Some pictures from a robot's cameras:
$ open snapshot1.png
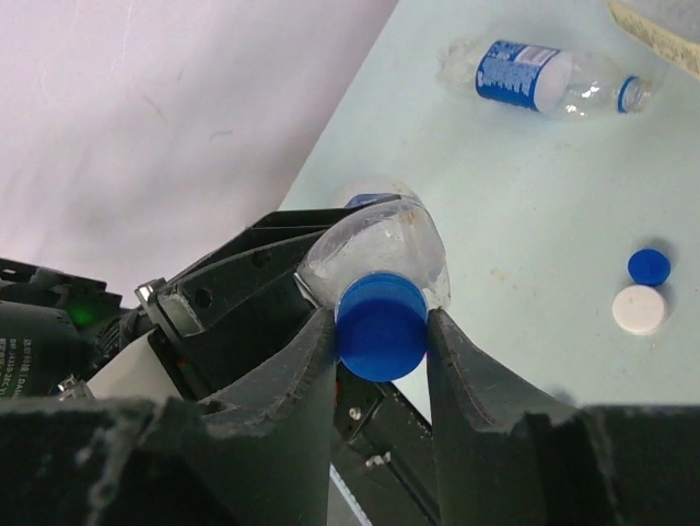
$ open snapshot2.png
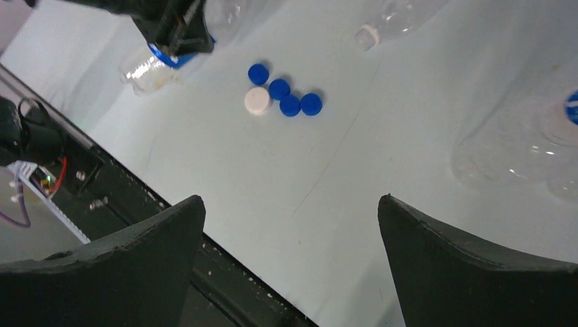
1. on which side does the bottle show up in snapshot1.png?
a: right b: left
a: right
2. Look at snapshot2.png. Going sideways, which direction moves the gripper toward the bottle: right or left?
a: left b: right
b: right
